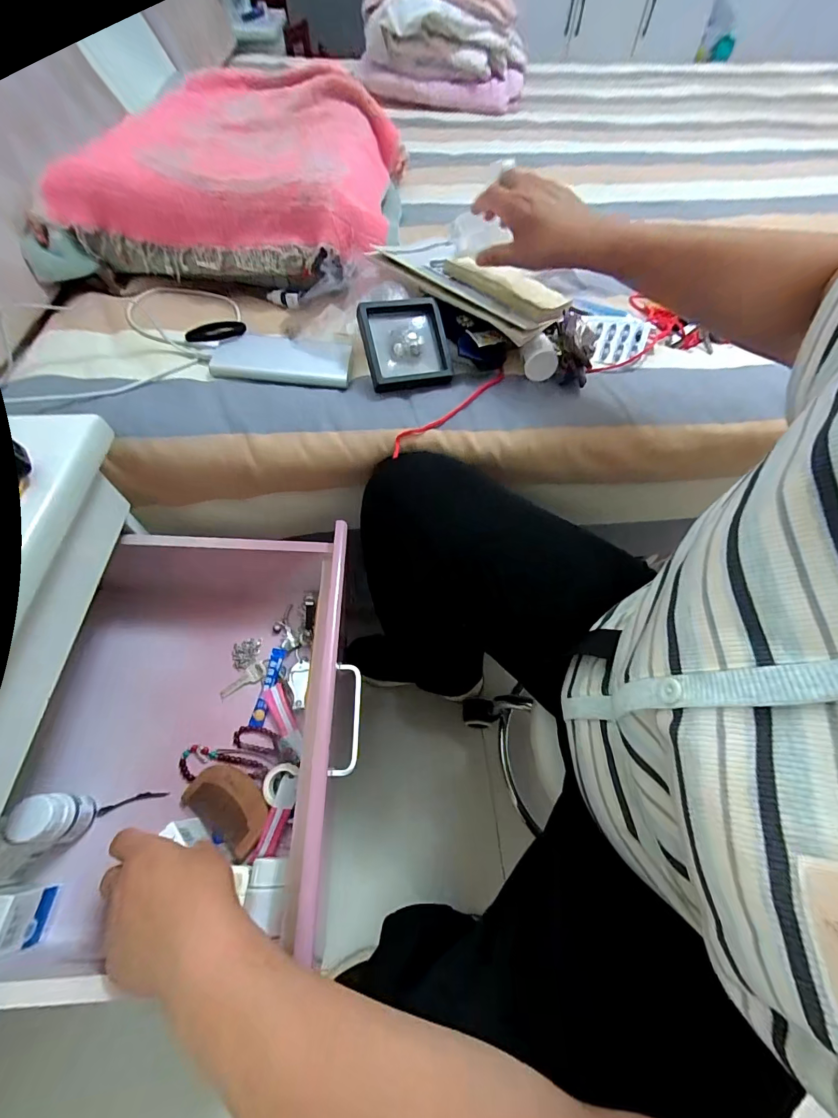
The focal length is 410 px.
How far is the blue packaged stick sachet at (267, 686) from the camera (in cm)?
44.5
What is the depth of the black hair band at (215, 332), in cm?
47.2
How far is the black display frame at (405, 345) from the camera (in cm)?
44.9
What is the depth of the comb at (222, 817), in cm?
38.5
